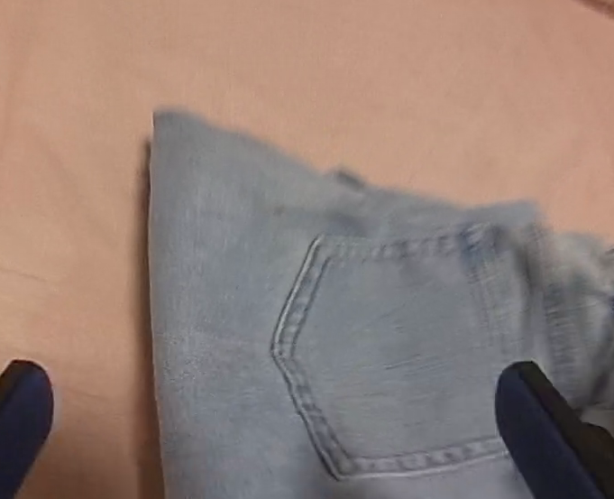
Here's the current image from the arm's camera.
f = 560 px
1. Estimate how far the surface at [115, 78] lies from the surface at [382, 424] in the physical scene. Tell me briefly.
Around 21.6 cm.
2. If I'm looking through this camera, how far away is the surface at [115, 78]? Answer in a sentence.
I'd say 27.5 cm.
3. Say the depth of the surface at [468, 433]. Tell me briefly.
Approximately 20.5 cm.
4. From where this photo was taken, how far away is the surface at [177, 152]? Tell me briefly.
Maybe 22.8 cm.
5. Depth estimate for the surface at [284, 252], please. Tell me briefly.
Roughly 22.6 cm.
6. Is the surface at [508, 186] or is the surface at [542, 332] the farther one from the camera? Answer in a sentence.
The surface at [508, 186] is the farther one.
7. distance camera the surface at [382, 424]
Tell me briefly.
20.1 cm or so.
